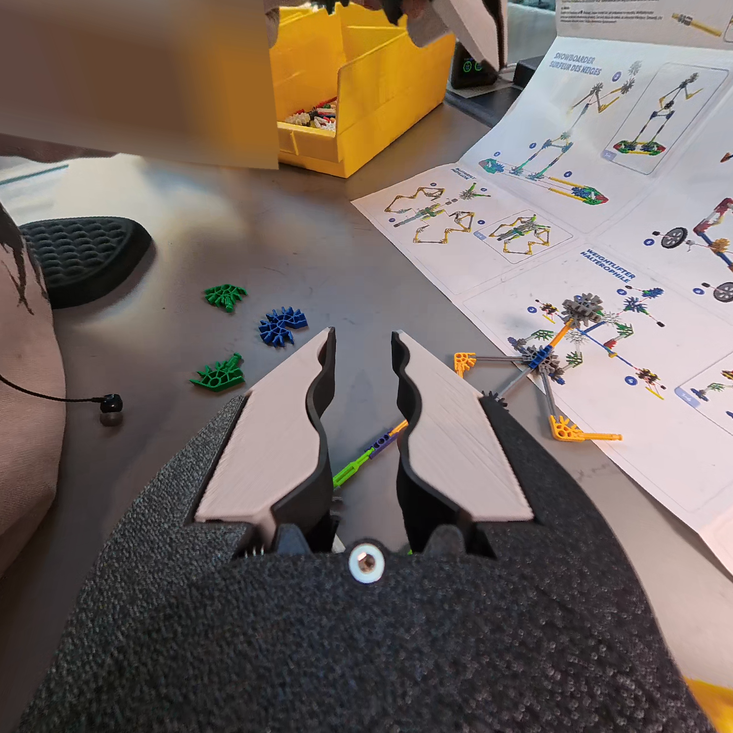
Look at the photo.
Query: How far away from the viewer does the spot at (x=352, y=393) sit?
Result: 21.0 cm.
Query: For the spot at (x=730, y=427) and the spot at (x=635, y=137), which is farther from the camera?
Result: The spot at (x=635, y=137).
Query: Distance between the spot at (x=730, y=427) and the spot at (x=693, y=280) please
Result: 12.3 cm.
Query: Quick one: depth of the spot at (x=34, y=622)?
Result: 15.3 cm.
Query: Looking at this photo, what's the depth of the spot at (x=137, y=396)?
Result: 22.5 cm.
